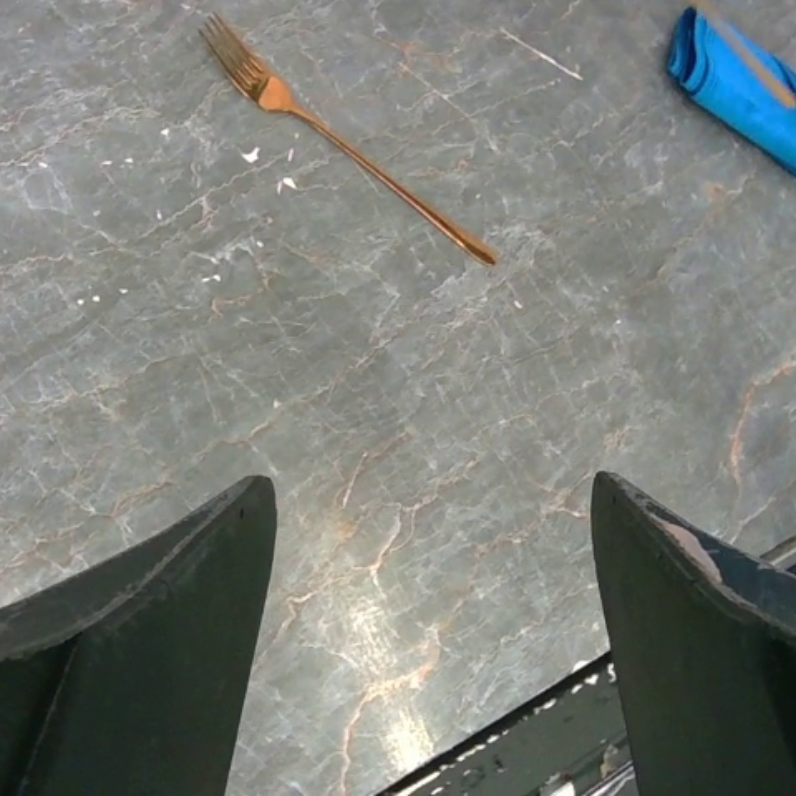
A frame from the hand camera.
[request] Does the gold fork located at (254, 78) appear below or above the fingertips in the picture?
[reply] above
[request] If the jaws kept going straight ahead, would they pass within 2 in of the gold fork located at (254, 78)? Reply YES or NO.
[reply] NO
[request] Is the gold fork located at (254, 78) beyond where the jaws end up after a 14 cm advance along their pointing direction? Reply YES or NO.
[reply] YES
